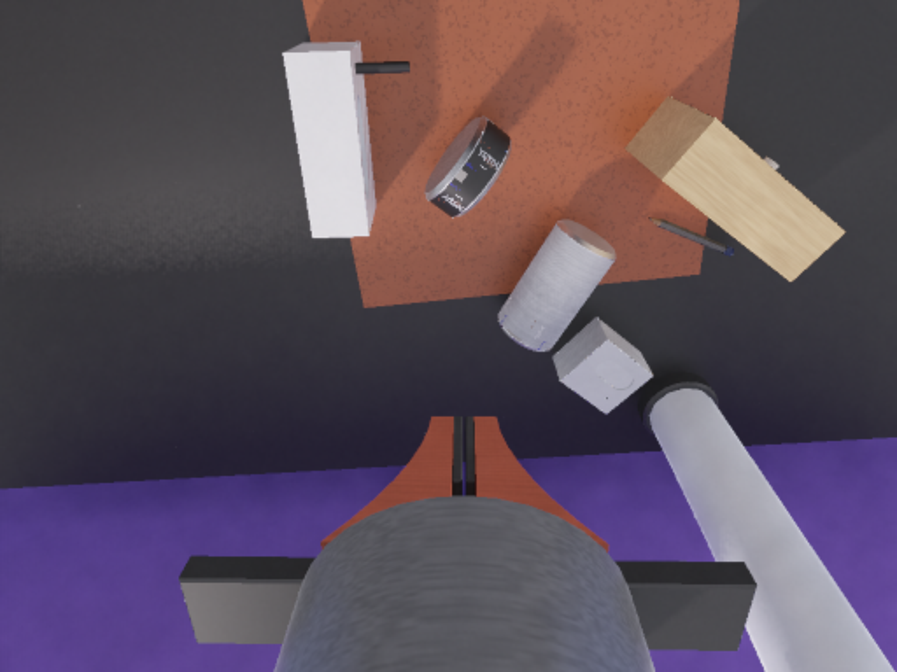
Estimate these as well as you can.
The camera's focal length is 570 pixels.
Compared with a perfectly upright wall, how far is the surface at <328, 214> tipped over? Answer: ~90°
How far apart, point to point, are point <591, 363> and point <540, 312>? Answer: ~10 cm
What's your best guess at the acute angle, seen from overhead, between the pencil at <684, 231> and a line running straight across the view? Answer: ~22°
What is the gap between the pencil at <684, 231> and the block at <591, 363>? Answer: ~12 cm
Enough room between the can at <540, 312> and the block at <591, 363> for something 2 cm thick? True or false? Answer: True
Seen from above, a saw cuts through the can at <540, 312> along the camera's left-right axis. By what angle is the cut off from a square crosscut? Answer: ~30°
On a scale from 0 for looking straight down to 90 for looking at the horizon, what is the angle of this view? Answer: ~32°
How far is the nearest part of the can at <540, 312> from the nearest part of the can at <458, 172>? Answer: ~9 cm
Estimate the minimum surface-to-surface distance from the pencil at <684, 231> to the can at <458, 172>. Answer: ~17 cm
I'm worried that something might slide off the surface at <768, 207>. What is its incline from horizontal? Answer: ~0°
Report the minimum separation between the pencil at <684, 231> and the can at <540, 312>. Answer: ~5 cm
